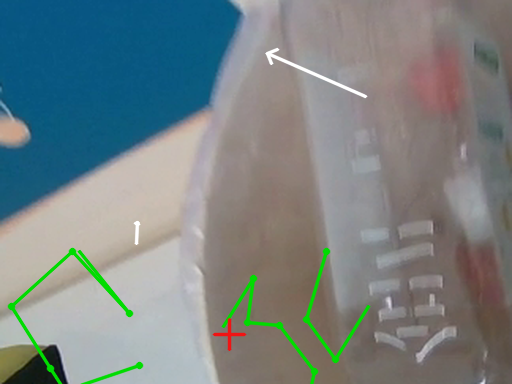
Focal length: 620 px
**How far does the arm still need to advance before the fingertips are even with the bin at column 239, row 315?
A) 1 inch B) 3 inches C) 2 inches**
B)

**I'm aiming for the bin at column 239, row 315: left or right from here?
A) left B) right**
A)

